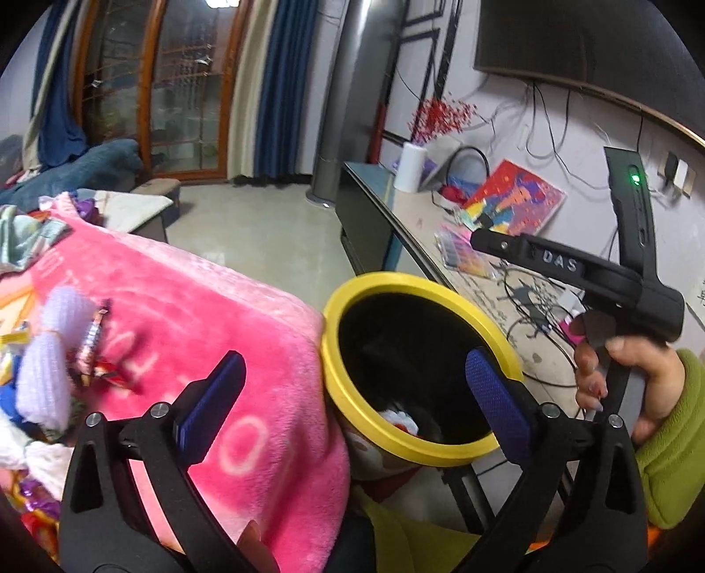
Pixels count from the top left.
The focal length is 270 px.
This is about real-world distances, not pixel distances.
distance from the spot at (292, 235) to the spot at (536, 311) - 127.6 centimetres.
distance from the spot at (570, 235) to the spot at (283, 118) - 186.9 centimetres.
distance from the spot at (314, 374) to the spot at (395, 180) - 100.2 centimetres.
the spot at (356, 117) depth estimate - 155.9 centimetres.
